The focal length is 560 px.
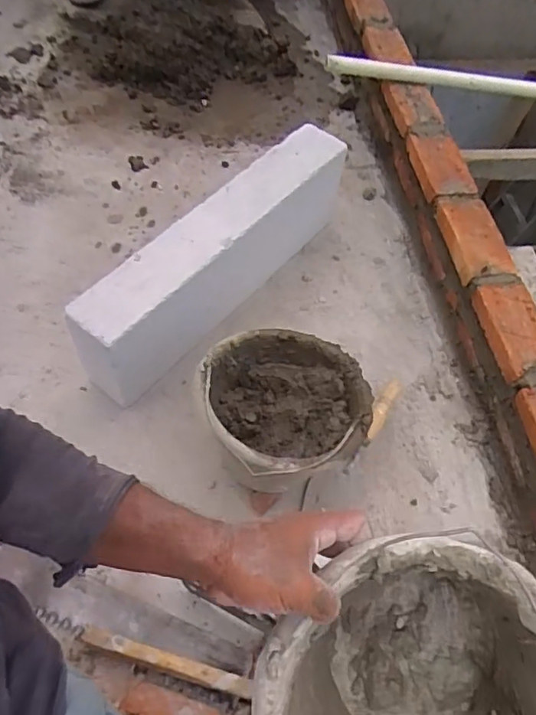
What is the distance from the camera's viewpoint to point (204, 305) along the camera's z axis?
3.106 feet

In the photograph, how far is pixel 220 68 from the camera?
1.40m

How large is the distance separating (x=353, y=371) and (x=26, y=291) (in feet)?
2.08

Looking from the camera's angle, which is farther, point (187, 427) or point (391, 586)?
point (187, 427)

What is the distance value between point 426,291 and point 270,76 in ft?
2.38

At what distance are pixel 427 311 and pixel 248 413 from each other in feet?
1.47

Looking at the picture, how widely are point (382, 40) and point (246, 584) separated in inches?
51.99

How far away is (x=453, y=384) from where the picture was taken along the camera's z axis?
39.77 inches

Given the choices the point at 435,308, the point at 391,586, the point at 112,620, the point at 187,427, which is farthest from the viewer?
the point at 435,308

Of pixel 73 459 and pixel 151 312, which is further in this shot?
pixel 151 312

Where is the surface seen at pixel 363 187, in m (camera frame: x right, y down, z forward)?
(0.214, -0.380, 1.258)

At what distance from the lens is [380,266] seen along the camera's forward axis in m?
1.14

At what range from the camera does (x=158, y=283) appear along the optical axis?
82.3 centimetres

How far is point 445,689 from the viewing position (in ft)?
1.76

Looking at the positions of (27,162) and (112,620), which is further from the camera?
(27,162)

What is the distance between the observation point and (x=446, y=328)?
3.476ft

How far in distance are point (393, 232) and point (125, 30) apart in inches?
34.42

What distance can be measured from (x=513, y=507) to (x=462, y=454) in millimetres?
112

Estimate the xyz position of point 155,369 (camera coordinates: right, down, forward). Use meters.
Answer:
(-0.188, 0.020, 0.941)

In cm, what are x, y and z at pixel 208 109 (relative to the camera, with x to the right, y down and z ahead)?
(-14.6, -61.1, 138.5)

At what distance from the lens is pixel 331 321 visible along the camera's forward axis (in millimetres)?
1066

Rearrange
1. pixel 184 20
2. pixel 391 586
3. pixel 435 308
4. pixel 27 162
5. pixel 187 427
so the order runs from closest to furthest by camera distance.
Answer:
pixel 391 586 < pixel 187 427 < pixel 435 308 < pixel 27 162 < pixel 184 20

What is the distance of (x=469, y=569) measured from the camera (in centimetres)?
42.5
